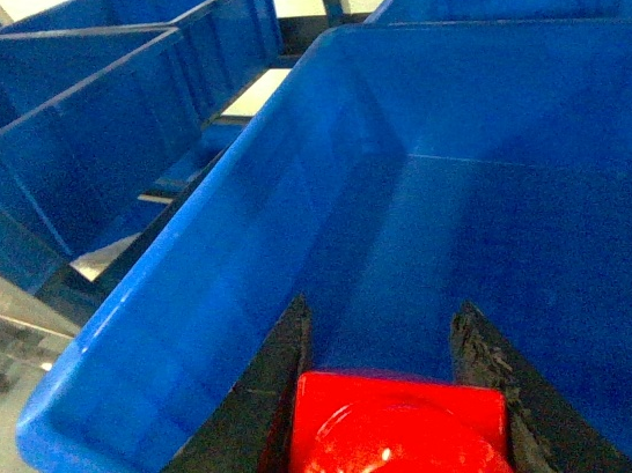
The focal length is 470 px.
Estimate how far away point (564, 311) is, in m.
0.384
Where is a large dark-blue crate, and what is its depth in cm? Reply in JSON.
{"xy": [250, 219], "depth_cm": 36.5}
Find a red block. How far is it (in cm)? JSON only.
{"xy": [399, 433], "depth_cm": 6.3}
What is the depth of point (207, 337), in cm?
32.5
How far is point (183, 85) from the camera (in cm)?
69.6
